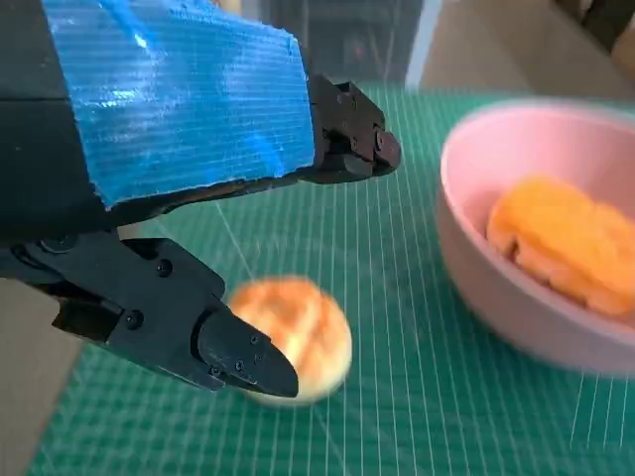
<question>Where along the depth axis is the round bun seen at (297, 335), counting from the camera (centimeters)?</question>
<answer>In camera coordinates, the round bun seen at (297, 335) has a depth of 20.1 cm.</answer>
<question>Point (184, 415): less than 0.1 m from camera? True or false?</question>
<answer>False</answer>
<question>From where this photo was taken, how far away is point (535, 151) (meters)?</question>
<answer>Point (535, 151) is at a depth of 0.291 m.</answer>
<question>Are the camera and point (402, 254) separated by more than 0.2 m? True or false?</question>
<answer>True</answer>
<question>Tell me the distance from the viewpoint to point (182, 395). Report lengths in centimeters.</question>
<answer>The camera sees point (182, 395) at a depth of 22.6 cm.</answer>
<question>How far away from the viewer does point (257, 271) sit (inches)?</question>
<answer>Relative to the camera, point (257, 271) sits at a depth of 11.3 in.</answer>
